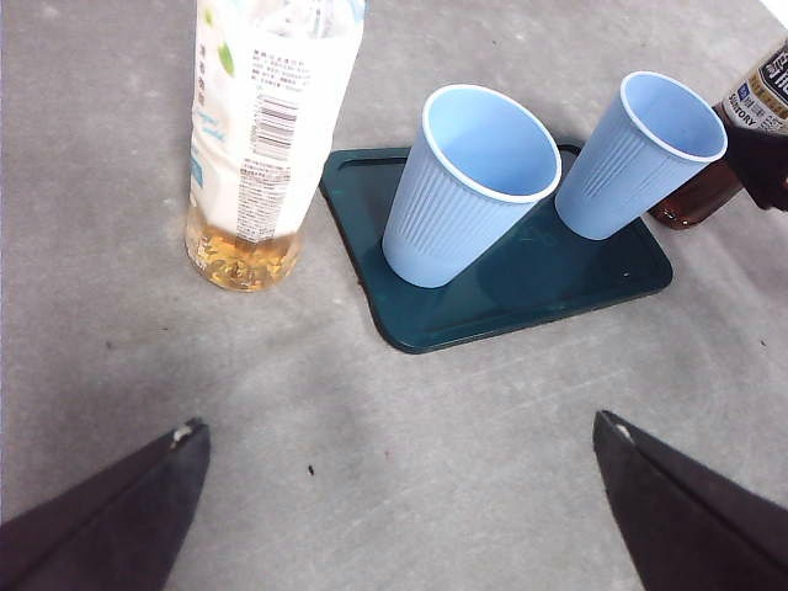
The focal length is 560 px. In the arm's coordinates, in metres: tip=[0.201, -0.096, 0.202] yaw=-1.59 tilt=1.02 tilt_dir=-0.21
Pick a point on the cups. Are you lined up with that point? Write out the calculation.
Cups: at (468, 185)
Spot straight below the gripper: (294, 579)
Error right in the picture ≈ 0.054 m
Error up in the picture ≈ 0.163 m
Picture right, in the arm's axes = (cos(yaw), sin(yaw)) = (cos(-1.59), sin(-1.59)) = (-0.019, -1.000)
Picture up, in the arm's axes = (-sin(yaw), cos(yaw)) = (1.000, -0.019)
Move = error right × picture right + error up × picture up = 0.054 × (-0.019, -1.000) + 0.163 × (1.000, -0.019) = (0.162, -0.057) m
Goal = tip + move = (0.201, -0.096) + (0.162, -0.057) = (0.363, -0.153) m
Distance to move = √(0.162² + (-0.057)²) = 0.172 m
Lined up (within 0.02 m)? 0.172 ≥ 0.02, so no
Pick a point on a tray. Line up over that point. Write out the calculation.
Tray: at (517, 297)
Spot straight below the gripper: (294, 579)
Error right in the picture ≈ 0.136 m
Error up in the picture ≈ 0.185 m
Picture right, in the arm's axes = (cos(yaw), sin(yaw)) = (cos(-1.59), sin(-1.59)) = (-0.019, -1.000)
Picture up, in the arm's axes = (-sin(yaw), cos(yaw)) = (1.000, -0.019)
Move = error right × picture right + error up × picture up = 0.136 × (-0.019, -1.000) + 0.185 × (1.000, -0.019) = (0.182, -0.140) m
Goal = tip + move = (0.201, -0.096) + (0.182, -0.140) = (0.383, -0.236) m
Distance to move = √(0.182² + (-0.140)²) = 0.230 m
Lined up before moving (within 0.02 m)? 0.230 ≥ 0.02, so no
